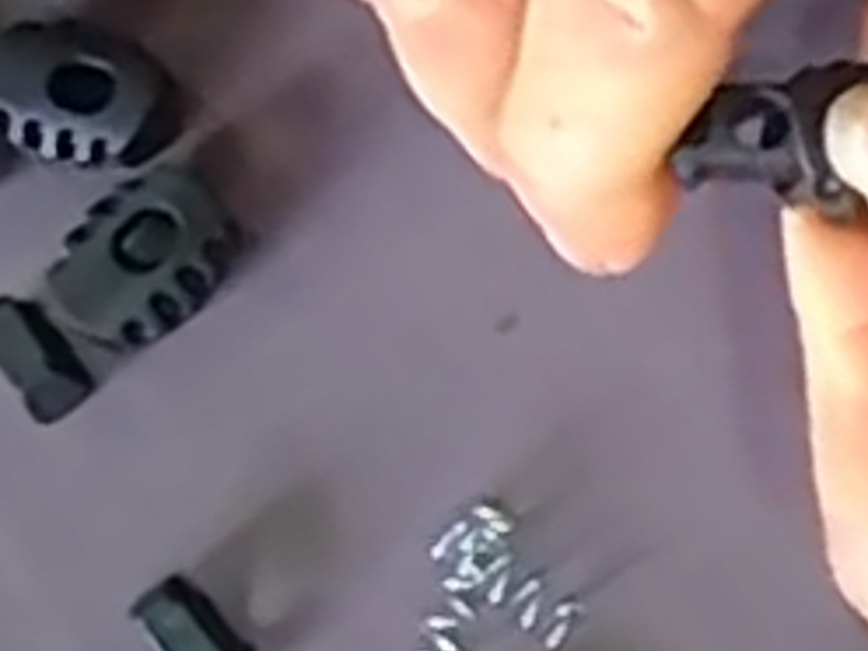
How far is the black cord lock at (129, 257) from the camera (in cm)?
23.5
